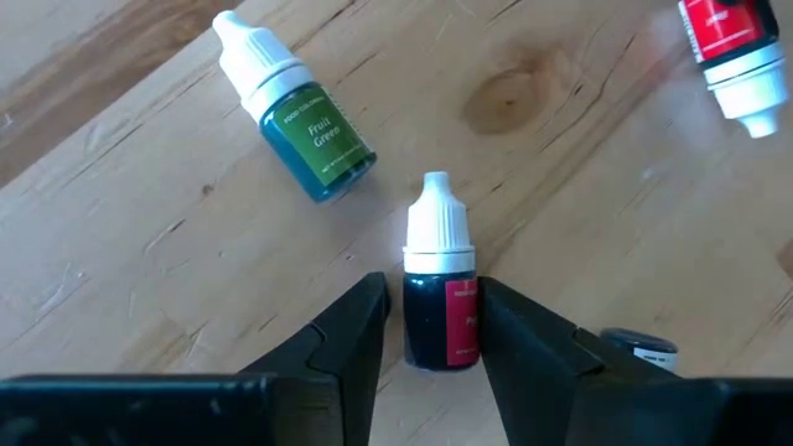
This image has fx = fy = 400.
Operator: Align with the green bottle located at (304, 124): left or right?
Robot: left
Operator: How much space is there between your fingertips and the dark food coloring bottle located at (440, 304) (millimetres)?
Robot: around 21mm
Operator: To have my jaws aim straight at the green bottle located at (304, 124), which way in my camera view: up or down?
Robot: up
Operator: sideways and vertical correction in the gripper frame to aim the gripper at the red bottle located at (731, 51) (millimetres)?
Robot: right: 82mm, up: 63mm
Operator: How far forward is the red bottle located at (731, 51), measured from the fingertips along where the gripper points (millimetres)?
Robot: around 24mm
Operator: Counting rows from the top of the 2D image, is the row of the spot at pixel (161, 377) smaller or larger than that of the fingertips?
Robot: larger
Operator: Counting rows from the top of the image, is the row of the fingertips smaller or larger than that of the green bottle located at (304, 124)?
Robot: larger
